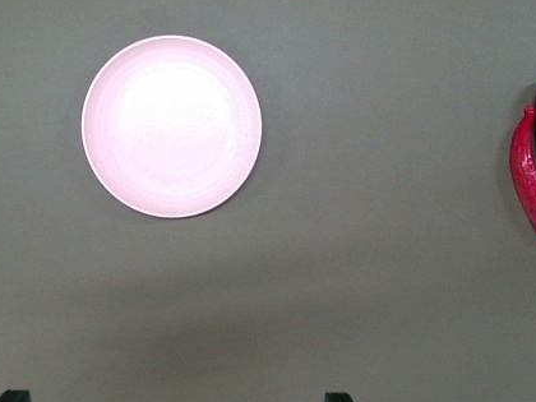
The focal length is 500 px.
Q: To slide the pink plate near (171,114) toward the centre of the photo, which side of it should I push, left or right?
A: Left
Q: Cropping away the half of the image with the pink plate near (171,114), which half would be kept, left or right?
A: Right
